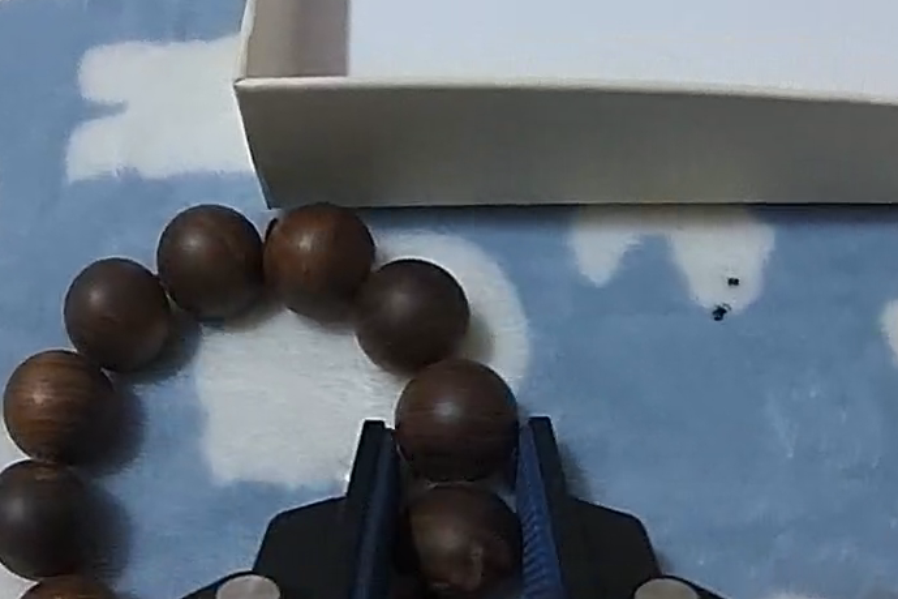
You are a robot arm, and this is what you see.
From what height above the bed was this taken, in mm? Approximately 122 millimetres
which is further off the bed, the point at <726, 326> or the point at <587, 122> The point at <587, 122>
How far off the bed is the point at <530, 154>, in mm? Approximately 16 millimetres
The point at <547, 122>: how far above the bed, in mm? Approximately 25 millimetres
